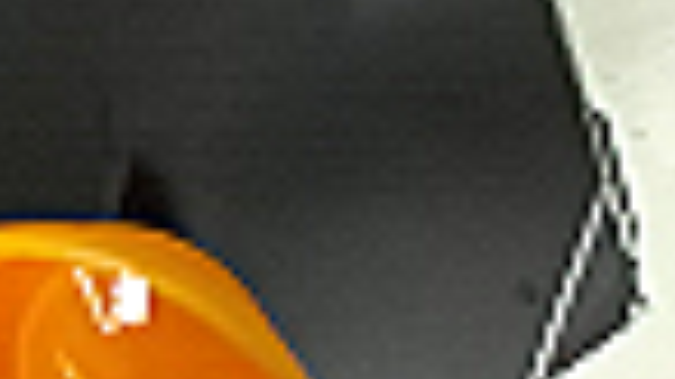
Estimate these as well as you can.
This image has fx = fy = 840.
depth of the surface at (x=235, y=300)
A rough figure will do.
about 13 cm

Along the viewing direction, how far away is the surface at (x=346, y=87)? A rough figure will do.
about 42 cm

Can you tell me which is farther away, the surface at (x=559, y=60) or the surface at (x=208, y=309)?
the surface at (x=559, y=60)

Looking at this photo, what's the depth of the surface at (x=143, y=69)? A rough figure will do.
about 43 cm

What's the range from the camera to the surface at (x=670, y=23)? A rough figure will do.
about 68 cm

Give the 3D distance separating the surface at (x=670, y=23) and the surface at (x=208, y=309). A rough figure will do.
about 64 cm

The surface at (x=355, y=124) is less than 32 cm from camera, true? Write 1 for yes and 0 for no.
0

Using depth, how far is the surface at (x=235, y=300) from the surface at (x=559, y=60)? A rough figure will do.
about 31 cm

